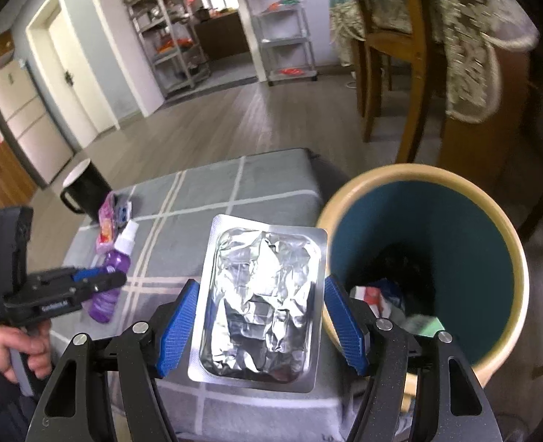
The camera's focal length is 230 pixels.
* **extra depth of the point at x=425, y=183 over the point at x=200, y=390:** 8 cm
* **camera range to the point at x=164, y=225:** 32 cm
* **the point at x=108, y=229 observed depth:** 32 cm
